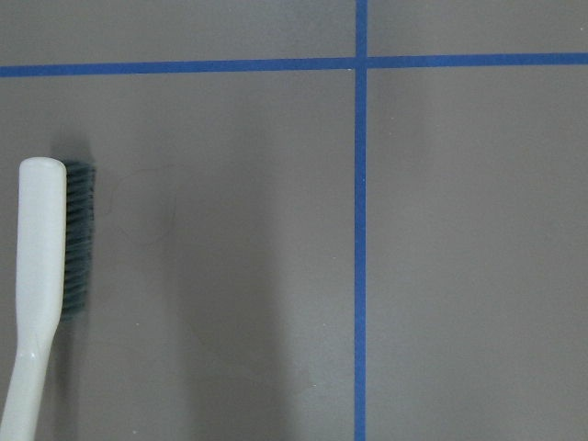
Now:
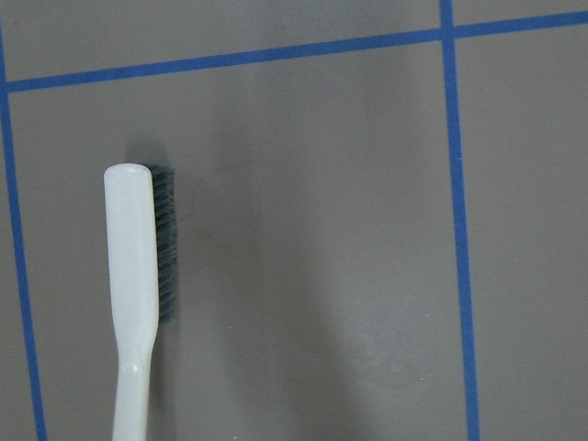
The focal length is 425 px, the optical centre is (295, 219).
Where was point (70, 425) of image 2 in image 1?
out of view
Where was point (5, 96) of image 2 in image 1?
out of view
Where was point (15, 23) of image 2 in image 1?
out of view
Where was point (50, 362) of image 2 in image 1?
out of view
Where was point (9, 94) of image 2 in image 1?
out of view
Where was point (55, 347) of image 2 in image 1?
out of view
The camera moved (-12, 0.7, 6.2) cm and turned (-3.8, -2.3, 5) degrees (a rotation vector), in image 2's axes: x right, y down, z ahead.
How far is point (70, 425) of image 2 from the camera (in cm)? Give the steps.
Match in image 1: out of view, so can't triangulate
Depth ≈ 37.8 cm
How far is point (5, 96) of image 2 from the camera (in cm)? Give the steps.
Match in image 1: out of view, so can't triangulate
Depth ≈ 35.1 cm
